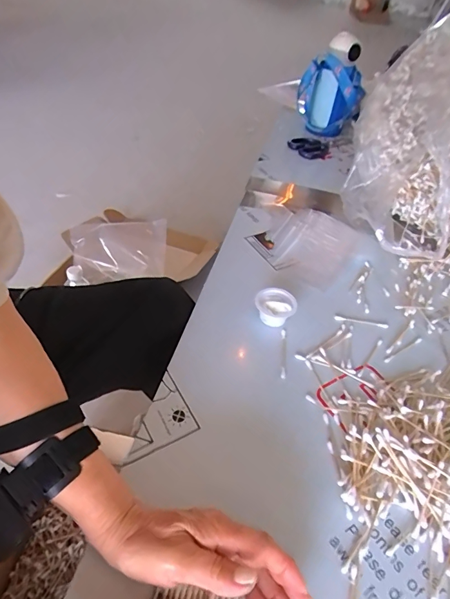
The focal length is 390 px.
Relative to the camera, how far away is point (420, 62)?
661mm

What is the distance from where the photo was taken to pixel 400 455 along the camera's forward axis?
384mm

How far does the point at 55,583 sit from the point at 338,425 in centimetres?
55.2

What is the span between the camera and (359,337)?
1.711 ft

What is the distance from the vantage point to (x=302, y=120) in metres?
1.00

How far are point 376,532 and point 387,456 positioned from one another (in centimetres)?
6.9

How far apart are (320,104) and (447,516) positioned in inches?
35.36

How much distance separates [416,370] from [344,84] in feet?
2.44

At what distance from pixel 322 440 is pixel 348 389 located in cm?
7.8

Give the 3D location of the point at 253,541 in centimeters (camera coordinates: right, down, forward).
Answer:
(2.1, 17.7, 28.6)

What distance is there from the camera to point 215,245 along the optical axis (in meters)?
1.33

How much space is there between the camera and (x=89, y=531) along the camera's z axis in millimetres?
287

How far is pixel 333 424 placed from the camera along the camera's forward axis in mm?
427

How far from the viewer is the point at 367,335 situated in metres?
0.52

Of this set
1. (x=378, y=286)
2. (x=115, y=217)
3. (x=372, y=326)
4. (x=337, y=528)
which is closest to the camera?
(x=337, y=528)

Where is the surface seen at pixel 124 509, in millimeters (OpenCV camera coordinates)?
(-75, 155, 291)

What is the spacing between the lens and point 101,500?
0.950 ft

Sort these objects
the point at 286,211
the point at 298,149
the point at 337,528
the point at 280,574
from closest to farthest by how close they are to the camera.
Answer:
the point at 280,574, the point at 337,528, the point at 286,211, the point at 298,149

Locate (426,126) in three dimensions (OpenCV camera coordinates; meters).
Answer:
(0.317, -0.272, 0.618)

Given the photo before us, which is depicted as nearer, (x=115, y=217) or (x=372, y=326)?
(x=372, y=326)

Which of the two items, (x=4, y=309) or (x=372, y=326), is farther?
(x=372, y=326)

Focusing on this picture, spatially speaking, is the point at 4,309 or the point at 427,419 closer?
the point at 4,309

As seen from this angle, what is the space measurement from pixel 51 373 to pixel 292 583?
241 millimetres
